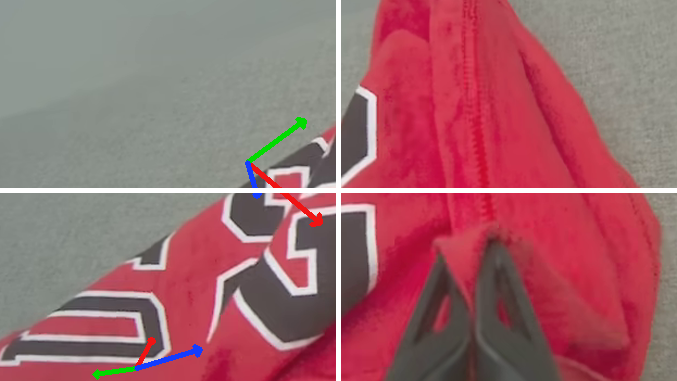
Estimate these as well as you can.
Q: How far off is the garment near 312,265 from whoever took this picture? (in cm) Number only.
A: 17
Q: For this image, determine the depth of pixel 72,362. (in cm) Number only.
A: 20
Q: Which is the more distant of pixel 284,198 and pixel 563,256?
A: pixel 284,198
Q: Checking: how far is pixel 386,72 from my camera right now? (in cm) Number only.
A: 19
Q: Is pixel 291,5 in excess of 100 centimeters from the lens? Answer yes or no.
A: no
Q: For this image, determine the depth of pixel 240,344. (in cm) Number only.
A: 17
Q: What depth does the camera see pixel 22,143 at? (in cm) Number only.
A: 43
